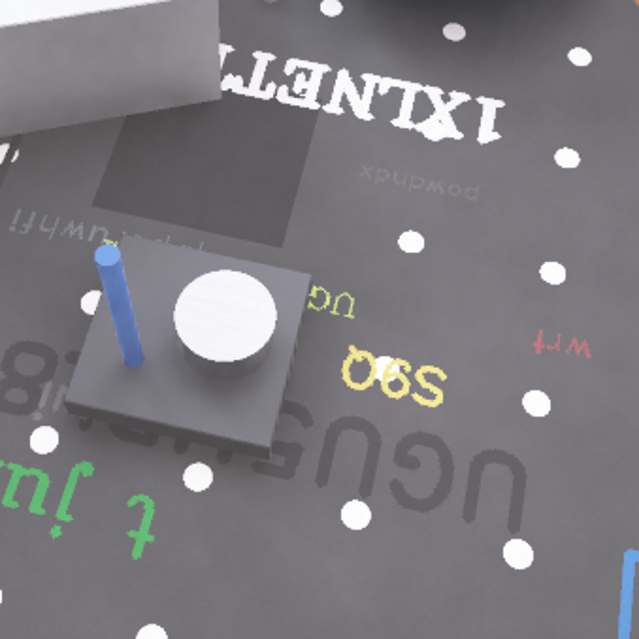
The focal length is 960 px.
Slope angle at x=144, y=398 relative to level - 0°
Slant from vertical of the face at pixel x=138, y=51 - 0°
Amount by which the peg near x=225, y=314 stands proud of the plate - 1.4cm
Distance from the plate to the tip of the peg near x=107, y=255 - 6.5cm
